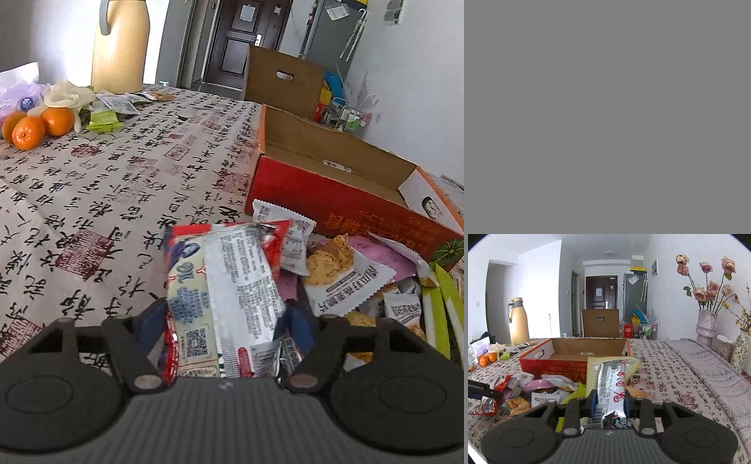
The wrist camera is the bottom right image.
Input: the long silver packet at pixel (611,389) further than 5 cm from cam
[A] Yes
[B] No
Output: [A] Yes
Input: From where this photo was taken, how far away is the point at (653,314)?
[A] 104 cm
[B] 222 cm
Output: [B] 222 cm
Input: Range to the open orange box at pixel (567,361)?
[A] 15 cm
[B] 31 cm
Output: [B] 31 cm
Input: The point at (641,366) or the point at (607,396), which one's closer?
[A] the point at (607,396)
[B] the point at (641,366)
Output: [A] the point at (607,396)
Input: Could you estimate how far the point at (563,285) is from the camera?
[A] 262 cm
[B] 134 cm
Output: [A] 262 cm
